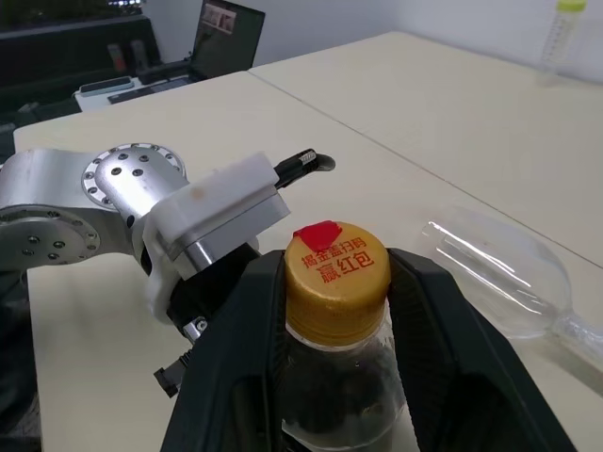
[request] So which is further, the spot at (247, 83) or the spot at (350, 153)?
[reply] the spot at (247, 83)
[request] What's the range from the camera to the spot at (60, 214)?
[reply] 19.3 cm
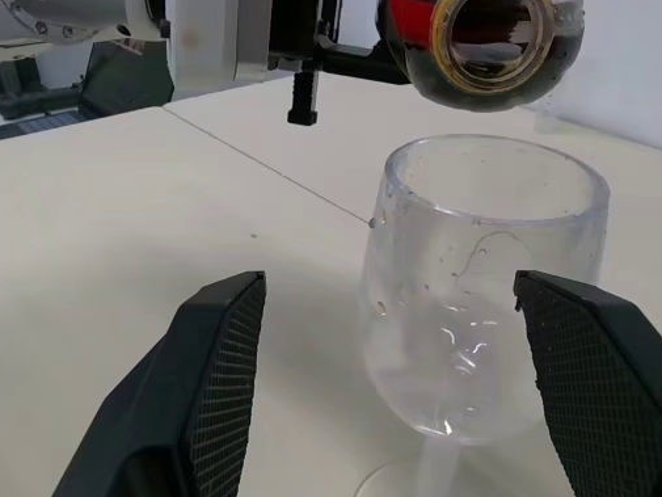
[request] So which is further, the spot at (96, 432) or the spot at (327, 26)?
[reply] the spot at (327, 26)
[request] What's the range from the camera to the spot at (580, 9)?
[reply] 13.8 cm
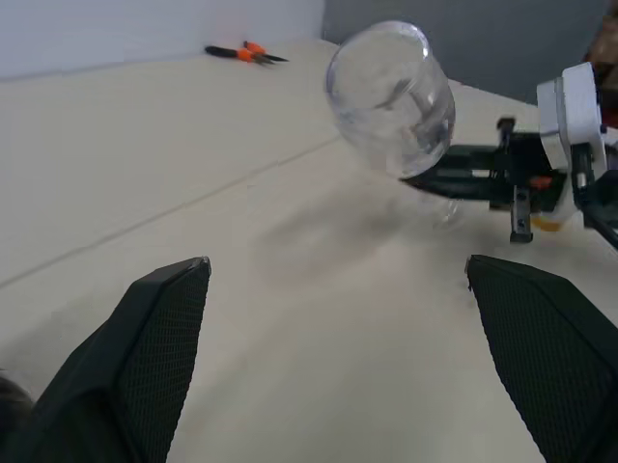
[request] So which is further, the spot at (416, 187) or the spot at (540, 332)?
[reply] the spot at (416, 187)
[request] What's the range from the camera to the spot at (525, 365)?
[reply] 7.7 cm
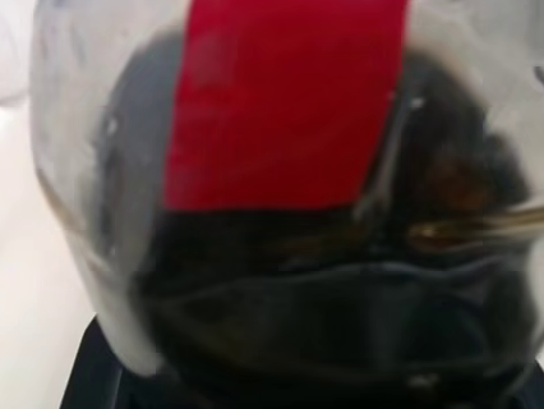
[request] So which is further, the spot at (87, 145) or the spot at (9, 65)?
[reply] the spot at (9, 65)
[request] What's the range from the camera to the spot at (533, 368)?
[reply] 7.0 cm
